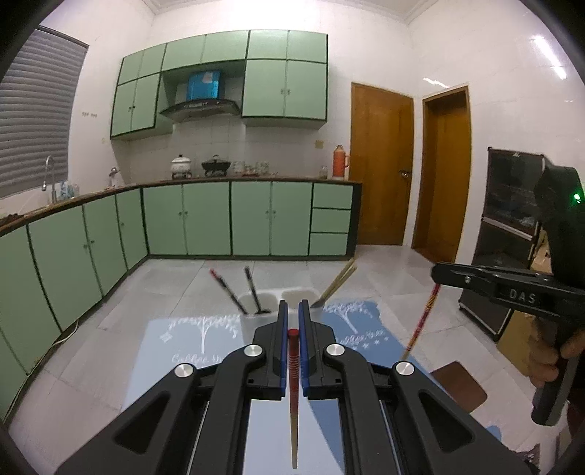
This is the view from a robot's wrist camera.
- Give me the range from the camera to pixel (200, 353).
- The image puts pixel (200, 353) at a depth of 0.39 m.
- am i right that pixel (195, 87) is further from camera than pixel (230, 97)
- nope
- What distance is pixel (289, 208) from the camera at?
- Pixel (289, 208) has a depth from the camera of 2.00 m.
